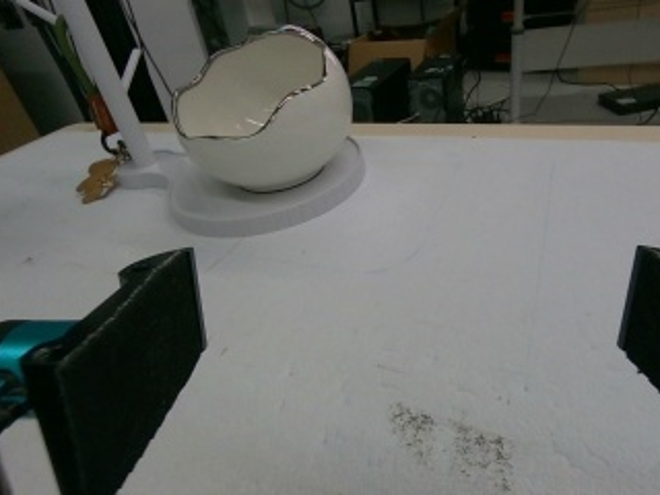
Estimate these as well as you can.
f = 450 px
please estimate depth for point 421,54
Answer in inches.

87.0 in

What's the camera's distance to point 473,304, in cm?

23.1 cm

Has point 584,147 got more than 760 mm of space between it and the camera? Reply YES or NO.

NO

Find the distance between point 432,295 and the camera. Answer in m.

0.242 m

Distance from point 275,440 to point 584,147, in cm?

31.7 cm

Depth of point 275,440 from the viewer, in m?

0.190 m

